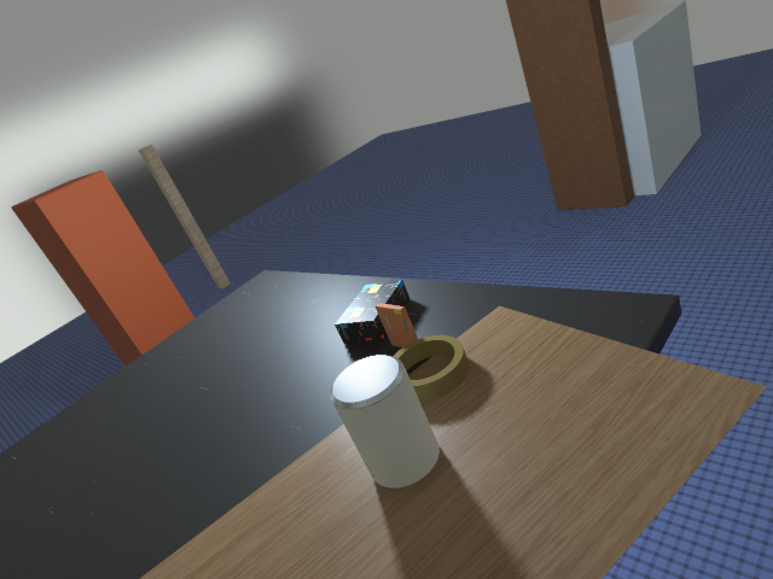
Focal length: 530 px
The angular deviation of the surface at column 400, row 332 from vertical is 0°.
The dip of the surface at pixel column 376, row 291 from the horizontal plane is 0°.
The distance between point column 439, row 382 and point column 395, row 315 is 128 mm.
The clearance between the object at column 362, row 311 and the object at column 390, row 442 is 206 mm.
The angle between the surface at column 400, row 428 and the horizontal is 90°.
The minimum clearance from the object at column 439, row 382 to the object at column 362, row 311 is 79 mm.
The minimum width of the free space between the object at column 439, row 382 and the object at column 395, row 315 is 14 mm.
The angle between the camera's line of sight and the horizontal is 25°.
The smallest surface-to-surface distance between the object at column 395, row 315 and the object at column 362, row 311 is 21 mm.
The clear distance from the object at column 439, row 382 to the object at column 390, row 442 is 50 mm.
